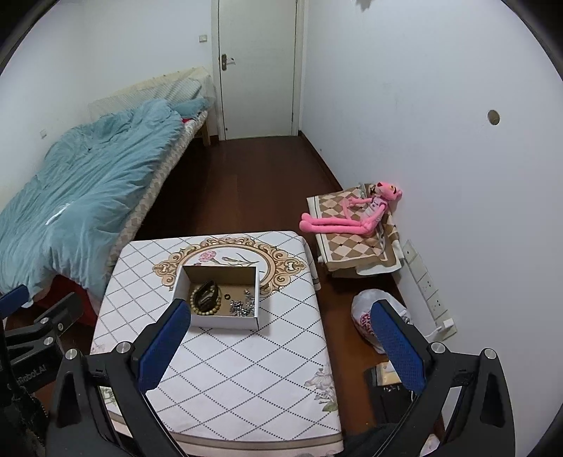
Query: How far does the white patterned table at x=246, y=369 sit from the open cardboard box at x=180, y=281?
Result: 234 mm
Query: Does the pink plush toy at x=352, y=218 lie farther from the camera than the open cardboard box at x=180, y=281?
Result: Yes
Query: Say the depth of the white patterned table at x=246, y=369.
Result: 368 mm
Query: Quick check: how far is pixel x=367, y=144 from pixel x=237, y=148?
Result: 1514 mm
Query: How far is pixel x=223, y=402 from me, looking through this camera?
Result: 316 mm
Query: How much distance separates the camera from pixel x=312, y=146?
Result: 2013 mm
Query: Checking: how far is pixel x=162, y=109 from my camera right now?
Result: 1264 mm
